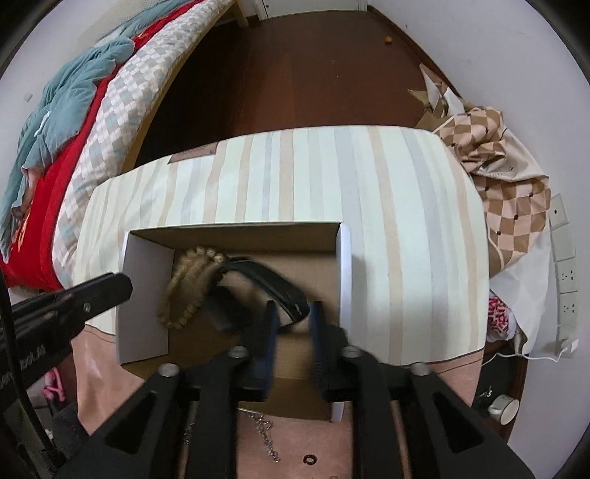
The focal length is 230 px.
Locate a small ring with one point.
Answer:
(309,459)

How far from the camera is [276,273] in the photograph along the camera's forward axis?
0.511 feet

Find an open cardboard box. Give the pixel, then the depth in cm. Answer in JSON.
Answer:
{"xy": [236, 230], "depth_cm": 14.6}

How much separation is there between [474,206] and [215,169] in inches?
11.02

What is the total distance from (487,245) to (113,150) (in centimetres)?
62.7

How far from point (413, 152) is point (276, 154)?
0.14 meters

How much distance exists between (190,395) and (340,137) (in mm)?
243

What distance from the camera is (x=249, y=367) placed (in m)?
0.07

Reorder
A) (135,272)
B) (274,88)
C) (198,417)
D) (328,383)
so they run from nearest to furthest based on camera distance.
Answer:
(198,417), (328,383), (135,272), (274,88)

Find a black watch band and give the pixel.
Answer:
(273, 282)

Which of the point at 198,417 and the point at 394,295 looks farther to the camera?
the point at 394,295

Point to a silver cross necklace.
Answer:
[267, 435]

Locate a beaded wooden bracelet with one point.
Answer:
[184, 287]

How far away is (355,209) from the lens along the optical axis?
0.642 ft

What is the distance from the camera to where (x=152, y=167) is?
257 mm

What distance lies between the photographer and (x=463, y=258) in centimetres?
16.7

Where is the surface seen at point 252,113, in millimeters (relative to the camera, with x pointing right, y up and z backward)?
(-171, 571, -814)

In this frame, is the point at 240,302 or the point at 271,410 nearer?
the point at 271,410

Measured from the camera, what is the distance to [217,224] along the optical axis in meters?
0.14

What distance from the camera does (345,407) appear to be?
158 mm

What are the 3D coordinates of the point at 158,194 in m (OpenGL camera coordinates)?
(-0.167, 0.069, -0.240)

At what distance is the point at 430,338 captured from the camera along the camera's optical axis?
0.16 m
